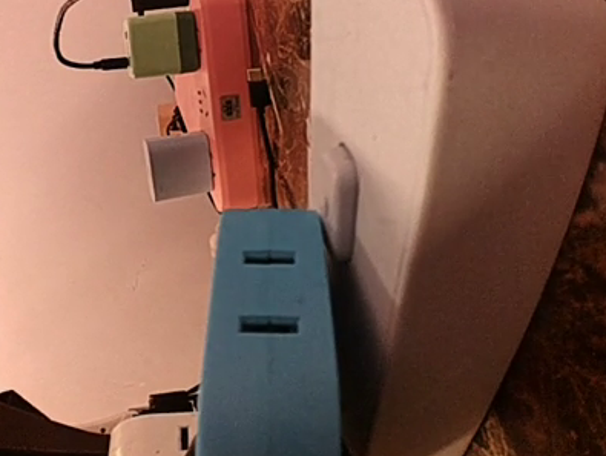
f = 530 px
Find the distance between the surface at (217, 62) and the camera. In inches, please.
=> 12.3
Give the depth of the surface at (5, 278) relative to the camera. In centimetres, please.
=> 67.2
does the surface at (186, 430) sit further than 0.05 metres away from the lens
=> yes
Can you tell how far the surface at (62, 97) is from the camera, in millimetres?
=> 607
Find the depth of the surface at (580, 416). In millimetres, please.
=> 69
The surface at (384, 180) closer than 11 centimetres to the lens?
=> yes
